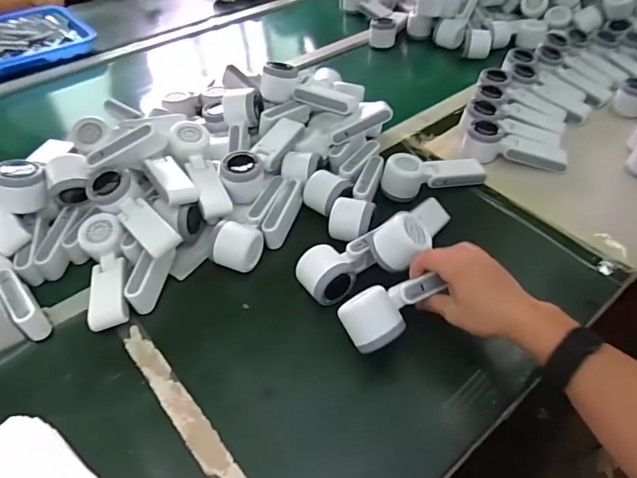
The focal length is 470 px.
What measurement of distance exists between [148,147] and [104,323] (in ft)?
0.798

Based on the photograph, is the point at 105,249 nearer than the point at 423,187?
Yes

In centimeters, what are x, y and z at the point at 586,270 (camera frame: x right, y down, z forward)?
(33.4, 4.0, 57.5)

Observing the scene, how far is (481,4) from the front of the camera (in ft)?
3.494

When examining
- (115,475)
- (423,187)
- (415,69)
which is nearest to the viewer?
(115,475)

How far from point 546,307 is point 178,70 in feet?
6.238

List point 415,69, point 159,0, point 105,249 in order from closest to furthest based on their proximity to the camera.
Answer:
1. point 105,249
2. point 415,69
3. point 159,0

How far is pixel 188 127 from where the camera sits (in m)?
0.675

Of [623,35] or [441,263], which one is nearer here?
[441,263]

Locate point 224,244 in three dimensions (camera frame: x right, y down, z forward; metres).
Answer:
(-0.117, 0.006, 0.579)

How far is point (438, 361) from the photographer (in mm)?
526

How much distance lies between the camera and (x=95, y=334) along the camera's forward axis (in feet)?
1.779

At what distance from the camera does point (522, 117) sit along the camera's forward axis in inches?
31.48

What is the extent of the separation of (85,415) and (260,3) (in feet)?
3.939

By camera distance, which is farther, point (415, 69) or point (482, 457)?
point (415, 69)

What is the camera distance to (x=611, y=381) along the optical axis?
1.226ft

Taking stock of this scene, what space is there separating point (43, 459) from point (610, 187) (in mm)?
829

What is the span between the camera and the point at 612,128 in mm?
782

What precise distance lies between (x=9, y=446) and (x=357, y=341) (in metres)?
0.338

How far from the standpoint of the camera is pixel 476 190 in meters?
0.709

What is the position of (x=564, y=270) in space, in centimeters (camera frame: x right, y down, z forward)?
(31.8, 4.0, 59.6)

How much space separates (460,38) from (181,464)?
38.53 inches

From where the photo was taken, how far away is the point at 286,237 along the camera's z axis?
2.141ft
